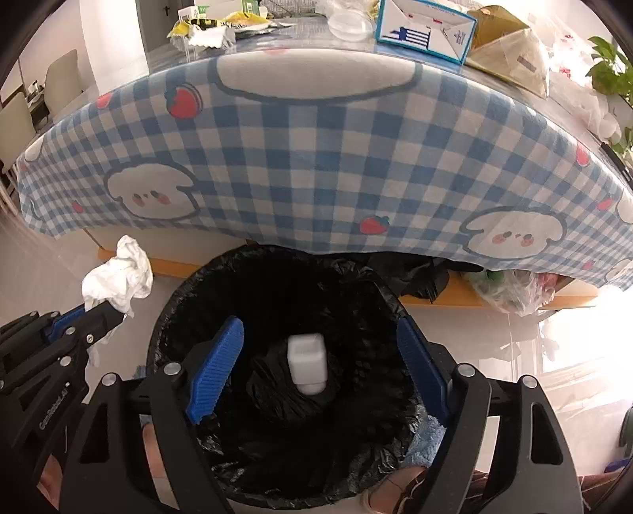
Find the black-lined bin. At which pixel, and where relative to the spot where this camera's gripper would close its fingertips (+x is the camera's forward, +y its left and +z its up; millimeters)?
[380, 301], offset (106, -56, -7)

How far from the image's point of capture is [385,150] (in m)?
0.126

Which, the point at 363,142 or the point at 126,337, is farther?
the point at 126,337

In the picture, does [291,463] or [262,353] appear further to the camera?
[262,353]

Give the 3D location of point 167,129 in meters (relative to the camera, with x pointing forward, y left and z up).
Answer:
(0.118, 0.101, 0.083)

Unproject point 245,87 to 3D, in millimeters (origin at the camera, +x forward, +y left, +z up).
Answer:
(98, 40, 87)

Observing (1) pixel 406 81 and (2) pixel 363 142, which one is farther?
(2) pixel 363 142

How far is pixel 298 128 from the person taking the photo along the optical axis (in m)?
0.119

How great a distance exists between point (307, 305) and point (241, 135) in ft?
0.855

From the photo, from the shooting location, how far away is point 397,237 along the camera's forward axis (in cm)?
19.3

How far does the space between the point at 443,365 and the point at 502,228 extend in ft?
0.511

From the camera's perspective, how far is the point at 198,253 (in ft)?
1.054

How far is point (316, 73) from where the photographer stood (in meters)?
0.092

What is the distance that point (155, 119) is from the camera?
0.360ft

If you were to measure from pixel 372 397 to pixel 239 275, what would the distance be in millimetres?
217

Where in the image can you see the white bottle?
(307,366)

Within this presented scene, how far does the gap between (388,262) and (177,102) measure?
11.43 inches

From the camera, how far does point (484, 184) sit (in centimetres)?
13.2

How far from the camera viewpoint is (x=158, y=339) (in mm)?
204
